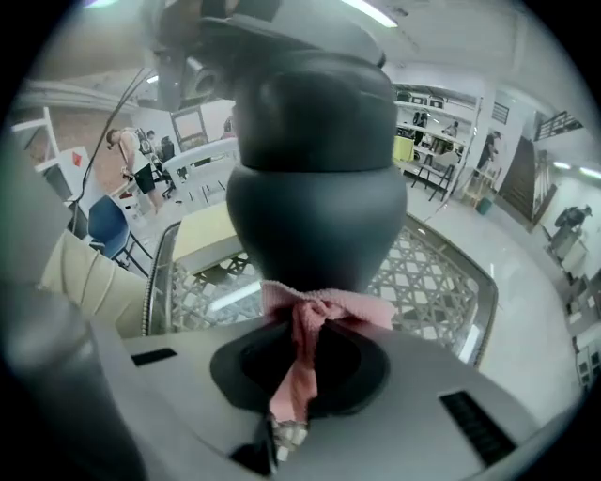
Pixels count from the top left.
1. The pink cloth at pixel (305, 319) is how far from the camera (inches)? Return JSON.
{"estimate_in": 3.0}
2. what is distance between the pink cloth at pixel (305, 319) and the spot at pixel (400, 203)
Report lengths in inches. Return JSON.
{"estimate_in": 3.9}
3. How far is the spot at pixel (400, 203) from me, looking through this camera (inches)? Return JSON.
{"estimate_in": 3.4}
4. Which one is more in the foreground, the spot at pixel (204, 324) or the spot at pixel (299, 192)? Return JSON.
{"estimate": "spot at pixel (299, 192)"}
5. the depth at the spot at pixel (222, 215) (inches)? Return JSON.
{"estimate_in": 10.7}
6. How far back from the spot at pixel (246, 137) is the spot at pixel (408, 145) along the optical axis (inches)? Return JSON.
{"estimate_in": 63.3}
7. The spot at pixel (223, 299) — depth (inches)? Return JSON.
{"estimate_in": 7.9}
